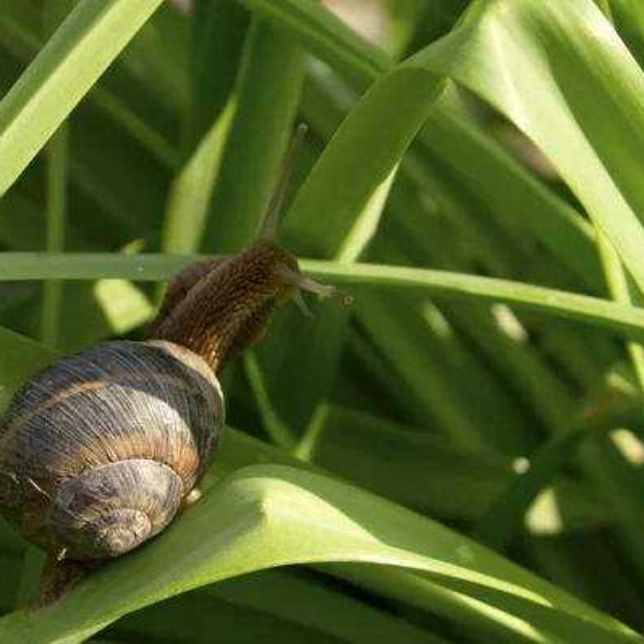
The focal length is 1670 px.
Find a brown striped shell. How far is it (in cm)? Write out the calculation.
Position in the image: (105, 447)
Edge pixels: (8, 521), (207, 366)
Span in pixels = √((207 − 8)² + (521 − 366)²) = 252 px
Actual span ≈ 3.1 cm
Distance from the camera = focal length × actual span / span in pixels = 1670 × 3.1 / 252 = 20.5 cm
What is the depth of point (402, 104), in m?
0.201
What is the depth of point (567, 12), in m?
0.185
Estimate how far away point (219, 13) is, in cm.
24.1
